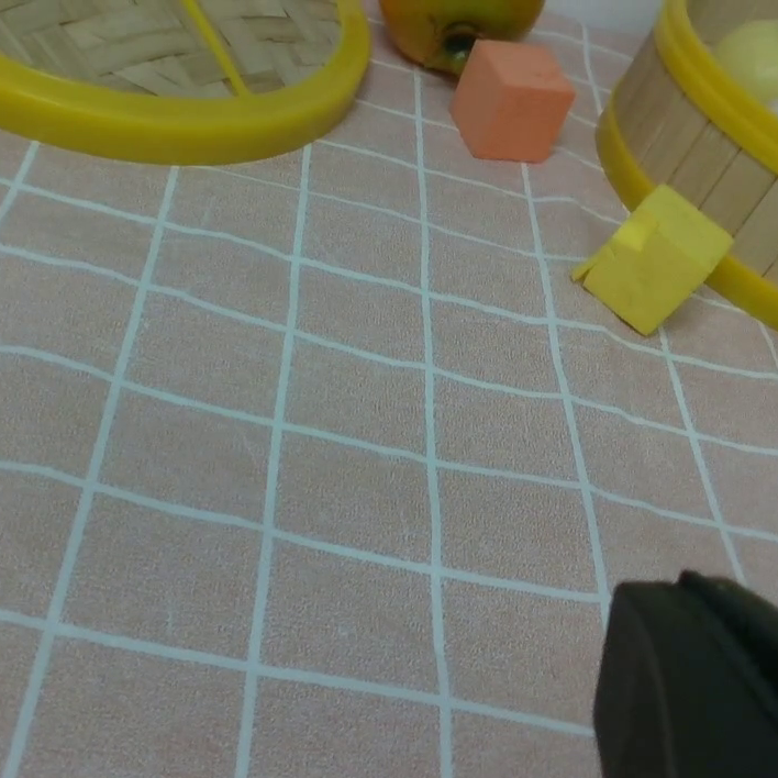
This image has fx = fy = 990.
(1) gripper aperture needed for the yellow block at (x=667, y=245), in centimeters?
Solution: roughly 4.7 centimeters
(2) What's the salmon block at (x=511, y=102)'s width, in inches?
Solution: roughly 1.8 inches
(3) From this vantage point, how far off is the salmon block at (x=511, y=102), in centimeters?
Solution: roughly 40.5 centimeters
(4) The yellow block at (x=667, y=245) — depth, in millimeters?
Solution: roughly 350 millimeters
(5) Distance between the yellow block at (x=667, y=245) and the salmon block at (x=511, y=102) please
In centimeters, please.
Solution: roughly 9.7 centimeters
